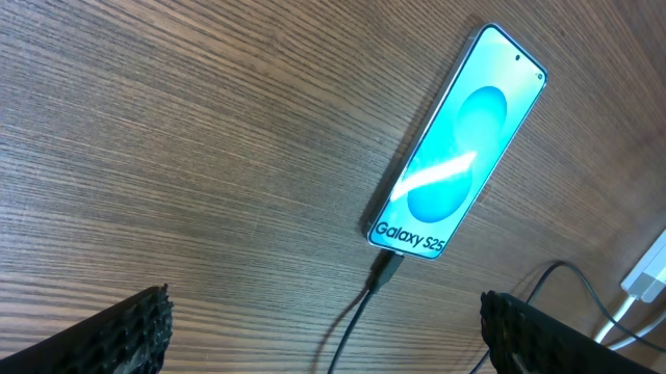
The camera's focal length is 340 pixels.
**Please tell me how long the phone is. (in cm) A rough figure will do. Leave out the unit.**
15

